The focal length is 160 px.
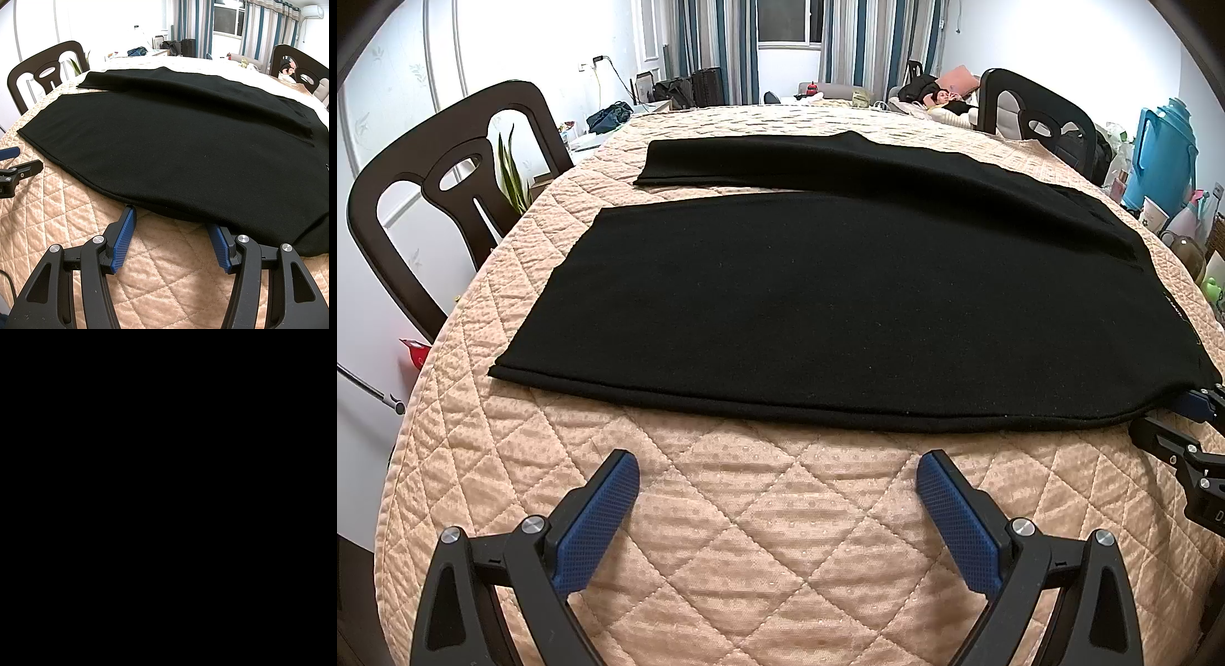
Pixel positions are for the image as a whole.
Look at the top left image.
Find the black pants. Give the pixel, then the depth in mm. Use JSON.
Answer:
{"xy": [183, 152], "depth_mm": 152}

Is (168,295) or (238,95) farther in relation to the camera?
(238,95)

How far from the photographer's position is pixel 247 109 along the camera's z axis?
19.7cm

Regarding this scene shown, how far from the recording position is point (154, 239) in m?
0.11

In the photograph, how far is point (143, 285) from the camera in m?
0.09

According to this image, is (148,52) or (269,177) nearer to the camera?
(269,177)

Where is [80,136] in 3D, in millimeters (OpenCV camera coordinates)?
(-114, -39, 187)

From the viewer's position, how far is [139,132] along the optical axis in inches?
6.97

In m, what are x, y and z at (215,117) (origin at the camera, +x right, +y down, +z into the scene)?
(0.066, -0.063, 0.193)

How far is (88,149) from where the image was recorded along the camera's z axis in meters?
0.17

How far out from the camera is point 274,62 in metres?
0.41

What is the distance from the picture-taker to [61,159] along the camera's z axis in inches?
6.56

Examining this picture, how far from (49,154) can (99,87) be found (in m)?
0.20

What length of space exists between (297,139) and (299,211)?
127 millimetres

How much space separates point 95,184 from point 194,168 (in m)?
0.10

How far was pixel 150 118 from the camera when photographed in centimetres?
19.4

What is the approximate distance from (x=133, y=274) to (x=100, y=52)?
222.6 centimetres

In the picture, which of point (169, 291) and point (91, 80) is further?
point (91, 80)
